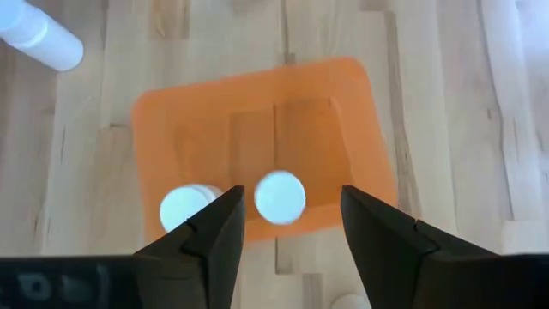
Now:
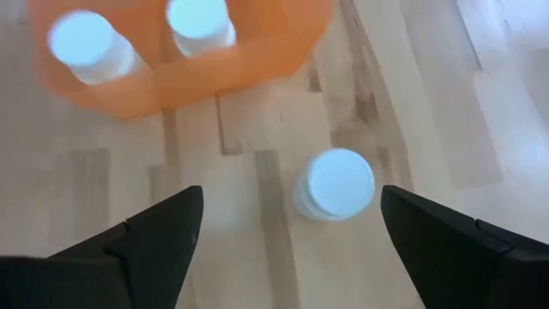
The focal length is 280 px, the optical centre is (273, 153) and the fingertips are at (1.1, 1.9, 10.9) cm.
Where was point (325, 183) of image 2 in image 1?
out of view
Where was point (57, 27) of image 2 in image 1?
[164, 202]
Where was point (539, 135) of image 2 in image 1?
out of view
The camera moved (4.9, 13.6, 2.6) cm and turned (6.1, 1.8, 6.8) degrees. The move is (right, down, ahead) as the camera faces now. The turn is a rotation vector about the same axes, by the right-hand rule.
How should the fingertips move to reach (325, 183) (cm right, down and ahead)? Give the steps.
Same point in image 1: out of view, so can't triangulate
Depth ≈ 14.5 cm
Right of the camera = (x - centre x) · depth / focal length = (325 - 273) · 14.5 / 280 = 2.7 cm
Down from the camera = (y - centre y) · depth / focal length = (183 - 153) · 14.5 / 280 = 1.6 cm
Offset = (right, down, depth) - fingertips = (2.7, 1.6, 14.5) - (1.1, 1.9, 10.9) = (1.6, -0.3, 3.6) cm
Would the fingertips close on that exact spot? no
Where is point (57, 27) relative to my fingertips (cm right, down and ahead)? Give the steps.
Same point in image 1: (164, 202)
Lens distortion: small
Corrected for the turn = (164, 202) rotated by (-6.1, -1.8, -6.8) degrees = (159, 248)
Shift in y = 248 - 27 = 221 px
Pixels from centre = 248 - 153 = 95 px
Depth = (focal length · move down - pixels from centre · move ahead) / shift = (280 · 13.6 - 95 · 2.6) / 221 = (3808 - 247) / 221 = 3561 / 221 = 16.1 cm
Right of the camera ≈ -12.6 cm
Down from the camera ≈ -7.3 cm
Offset = (right, down, depth) - fingertips = (-12.6, -7.3, 16.1) - (1.1, 1.9, 10.9) = (-13.7, -9.2, 5.2) cm
Would the fingertips close on that exact spot? no
